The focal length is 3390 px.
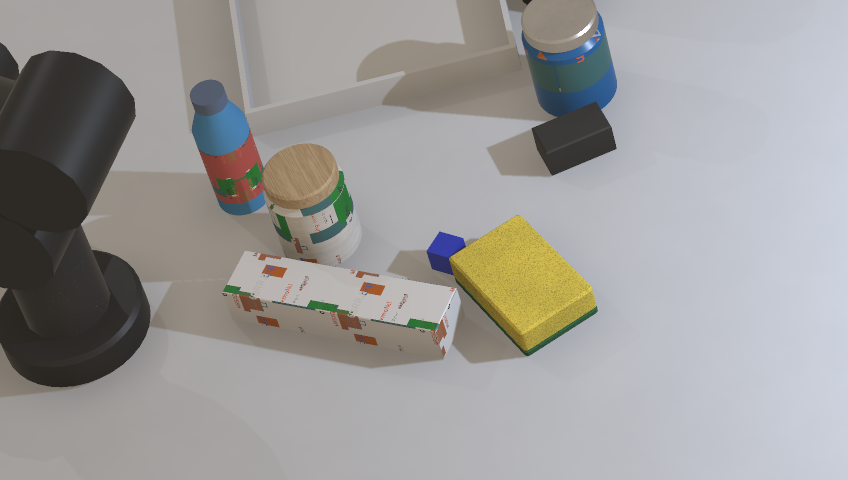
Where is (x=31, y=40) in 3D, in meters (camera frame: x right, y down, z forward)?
(-0.365, -0.185, 3.151)

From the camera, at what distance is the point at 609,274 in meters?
2.81

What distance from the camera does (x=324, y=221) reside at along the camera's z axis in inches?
111.71

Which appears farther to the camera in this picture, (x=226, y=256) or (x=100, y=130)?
(x=226, y=256)

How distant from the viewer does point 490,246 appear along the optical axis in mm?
2821

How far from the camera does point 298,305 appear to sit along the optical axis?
281.4 centimetres

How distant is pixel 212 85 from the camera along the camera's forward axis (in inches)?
113.04

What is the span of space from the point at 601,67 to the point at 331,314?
326mm

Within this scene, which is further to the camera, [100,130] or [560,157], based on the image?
[560,157]

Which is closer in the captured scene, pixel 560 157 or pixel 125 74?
pixel 560 157

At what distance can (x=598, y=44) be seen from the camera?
2.89 meters

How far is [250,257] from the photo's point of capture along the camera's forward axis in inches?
112.65

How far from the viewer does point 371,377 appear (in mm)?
2795

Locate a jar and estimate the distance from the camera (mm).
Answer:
[567,55], 2879 mm

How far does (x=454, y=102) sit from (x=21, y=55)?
432 mm

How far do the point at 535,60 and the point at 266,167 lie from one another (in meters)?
0.25

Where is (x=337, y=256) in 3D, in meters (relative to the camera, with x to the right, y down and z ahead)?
(-0.073, 0.014, 2.871)

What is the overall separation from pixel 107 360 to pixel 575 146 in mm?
436

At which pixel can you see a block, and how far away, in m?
(574, 138), 2.884 m
